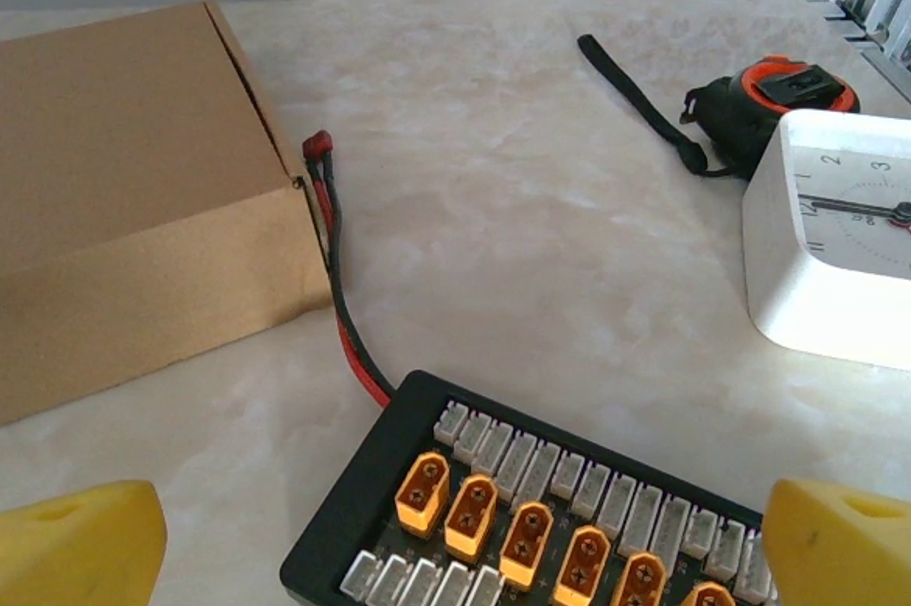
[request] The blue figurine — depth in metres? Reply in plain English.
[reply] I don't see a blue figurine.
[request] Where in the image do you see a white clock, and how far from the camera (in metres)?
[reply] column 866, row 236, 0.199 meters
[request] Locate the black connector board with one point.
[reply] column 540, row 524
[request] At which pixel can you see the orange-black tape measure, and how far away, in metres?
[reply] column 773, row 97, 0.248 meters
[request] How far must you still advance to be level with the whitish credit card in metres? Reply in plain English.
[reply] I don't see any whitish credit card in this image.
